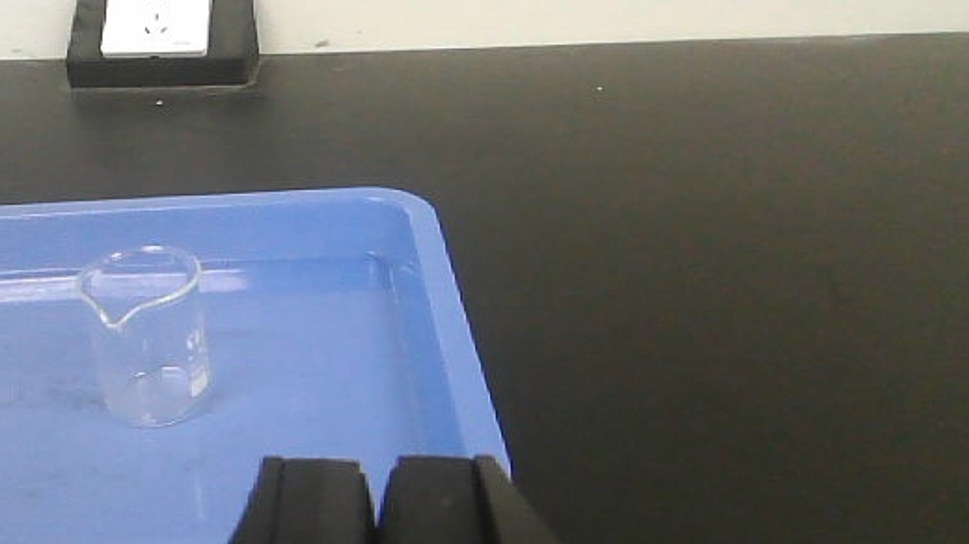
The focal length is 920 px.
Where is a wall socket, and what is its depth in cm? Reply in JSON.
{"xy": [159, 12], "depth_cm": 75.0}
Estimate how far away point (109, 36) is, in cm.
73.8
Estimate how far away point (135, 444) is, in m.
0.38
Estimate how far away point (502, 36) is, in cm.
83.2
